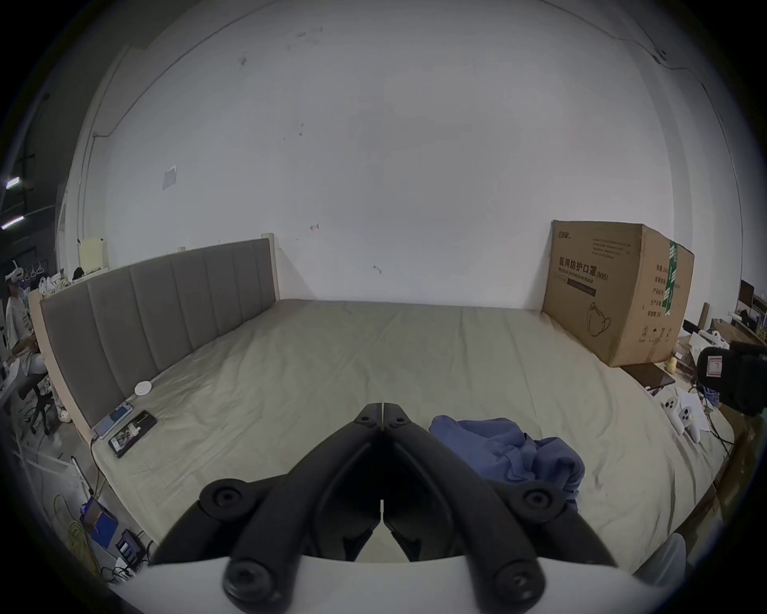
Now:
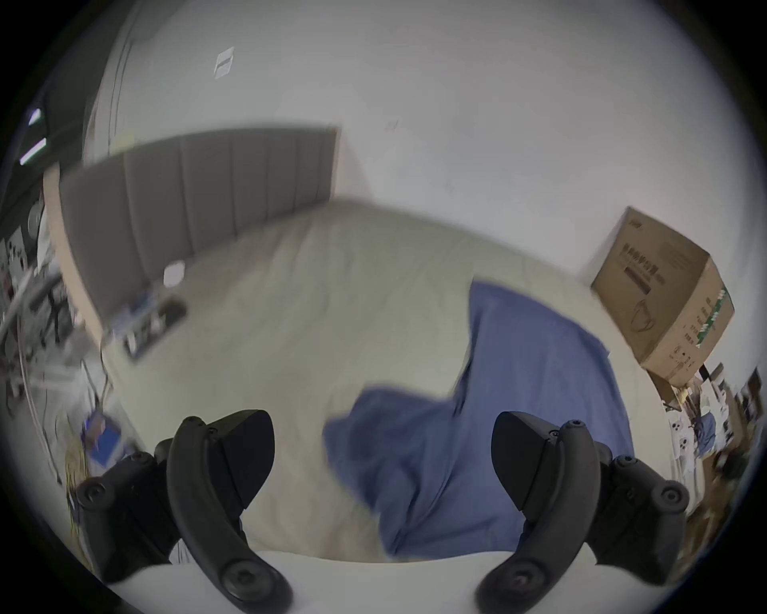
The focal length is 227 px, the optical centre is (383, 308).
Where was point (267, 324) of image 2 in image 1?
[214, 433]
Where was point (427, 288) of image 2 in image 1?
[355, 378]
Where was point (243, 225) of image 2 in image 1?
[196, 341]
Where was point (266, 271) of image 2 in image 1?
[215, 385]
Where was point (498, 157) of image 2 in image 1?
[414, 225]
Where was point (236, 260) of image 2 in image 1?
[191, 375]
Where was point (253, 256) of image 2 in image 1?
[206, 371]
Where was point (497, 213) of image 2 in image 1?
[428, 278]
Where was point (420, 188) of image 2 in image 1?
[351, 275]
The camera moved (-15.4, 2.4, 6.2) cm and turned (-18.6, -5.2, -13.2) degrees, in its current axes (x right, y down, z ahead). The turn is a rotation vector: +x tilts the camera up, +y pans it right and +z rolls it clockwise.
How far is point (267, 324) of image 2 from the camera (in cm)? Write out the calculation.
In image 1: (214, 433)
Lens distortion: too large to triangulate
Depth by eye ≈ 36.9 cm
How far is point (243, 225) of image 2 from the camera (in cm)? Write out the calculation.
In image 1: (196, 341)
Lens distortion: too large to triangulate
Depth by eye ≈ 62.1 cm
